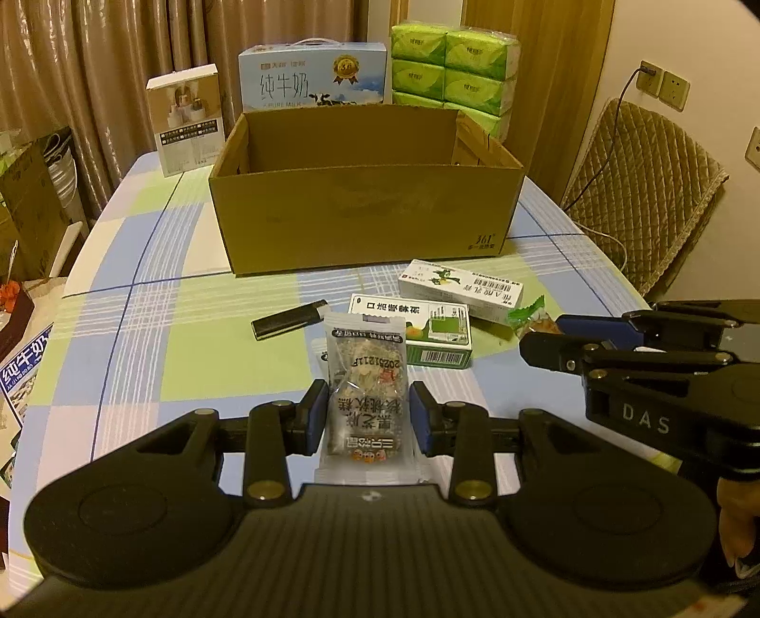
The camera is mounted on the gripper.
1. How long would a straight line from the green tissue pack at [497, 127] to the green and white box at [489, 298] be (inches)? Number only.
19.3
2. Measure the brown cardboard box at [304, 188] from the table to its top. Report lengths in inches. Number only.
4.9
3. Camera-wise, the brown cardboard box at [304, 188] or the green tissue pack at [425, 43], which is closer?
brown cardboard box
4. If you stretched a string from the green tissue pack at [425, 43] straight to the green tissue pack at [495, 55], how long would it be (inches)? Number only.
5.9
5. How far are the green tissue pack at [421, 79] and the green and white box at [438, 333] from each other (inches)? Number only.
23.8
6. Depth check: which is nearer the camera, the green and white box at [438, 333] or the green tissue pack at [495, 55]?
green and white box
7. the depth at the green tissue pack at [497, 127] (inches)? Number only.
24.6
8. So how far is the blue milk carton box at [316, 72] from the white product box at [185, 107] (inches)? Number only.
9.4
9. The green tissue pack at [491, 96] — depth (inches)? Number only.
23.1
